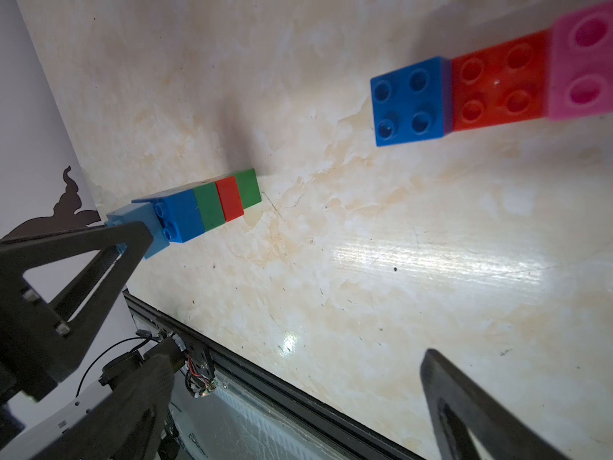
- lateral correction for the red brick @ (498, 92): Right.
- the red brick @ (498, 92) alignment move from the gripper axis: Right 9 cm, then up 8 cm.
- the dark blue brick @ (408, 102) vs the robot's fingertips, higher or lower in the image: Higher.
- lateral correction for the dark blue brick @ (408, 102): Right.
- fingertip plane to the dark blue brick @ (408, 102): 7 cm.
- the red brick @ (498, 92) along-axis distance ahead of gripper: 6 cm.
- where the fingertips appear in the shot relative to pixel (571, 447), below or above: Above.
